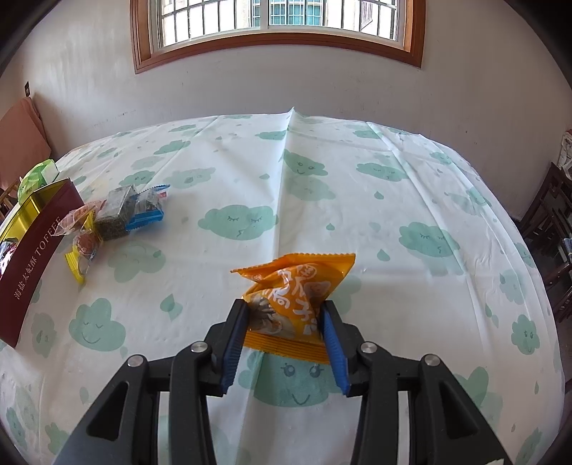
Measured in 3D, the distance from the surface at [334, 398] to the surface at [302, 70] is 115 centimeters.
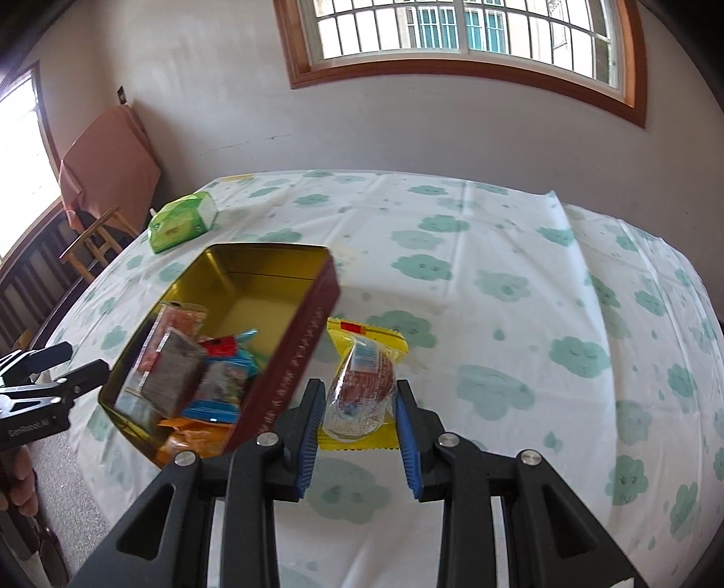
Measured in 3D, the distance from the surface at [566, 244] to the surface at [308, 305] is 36 centimeters.
